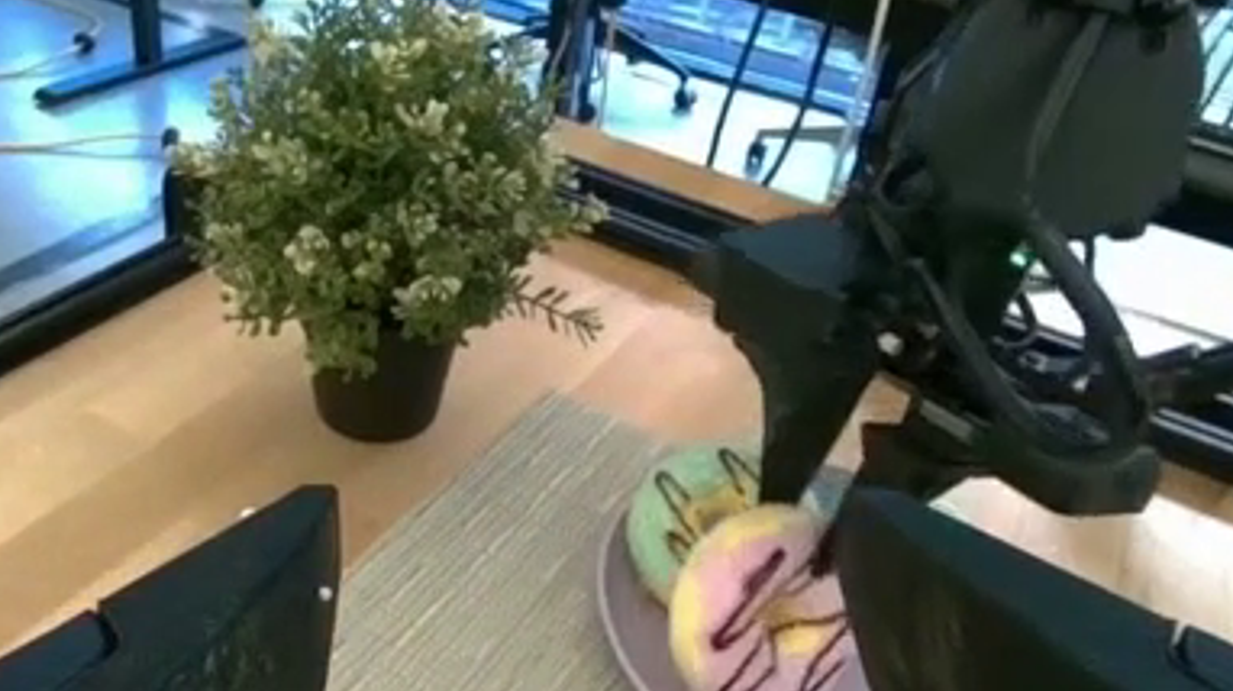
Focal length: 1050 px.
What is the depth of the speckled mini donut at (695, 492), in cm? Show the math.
Actual span: about 6.6 cm
Edges: (635, 563), (734, 452)
Apparent span = sqrt((734 - 635)^2 + (563 - 452)^2) = 149 px
Depth = focal length * actual span / apparent span = 1050 * 6.6 / 149 = 46.5 cm
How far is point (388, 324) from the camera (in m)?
0.478
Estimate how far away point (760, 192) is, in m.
0.824
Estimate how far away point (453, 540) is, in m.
0.485
